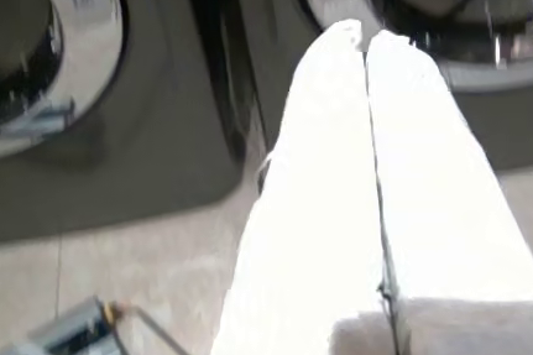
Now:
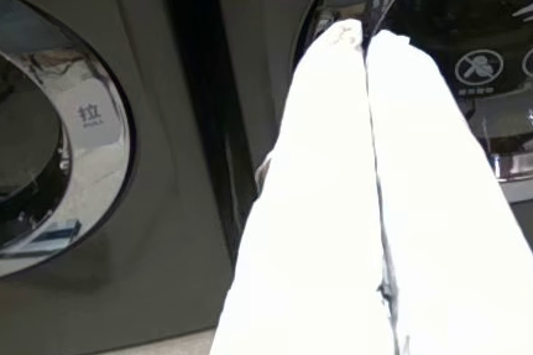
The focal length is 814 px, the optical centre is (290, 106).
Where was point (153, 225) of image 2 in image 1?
[148, 106]
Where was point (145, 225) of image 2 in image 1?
[139, 106]
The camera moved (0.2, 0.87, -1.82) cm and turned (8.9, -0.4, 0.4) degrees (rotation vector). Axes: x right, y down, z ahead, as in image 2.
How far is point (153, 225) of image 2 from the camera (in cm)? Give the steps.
Same point in image 1: (148, 106)
Lens distortion: small
With the camera's turn undone = (148, 106) rotated by (-8.9, 0.4, -0.4) degrees = (153, 234)
Parallax in y = 234 − 225 = 9 px, too small to triangulate
Estimated depth ≈ 105.5 cm
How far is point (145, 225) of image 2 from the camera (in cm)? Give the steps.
Same point in image 1: (139, 106)
Lens distortion: small
With the camera's turn undone = (139, 106) rotated by (-8.9, 0.4, -0.4) degrees = (144, 234)
Parallax in y = 234 − 225 = 9 px, too small to triangulate
Estimated depth ≈ 105.0 cm
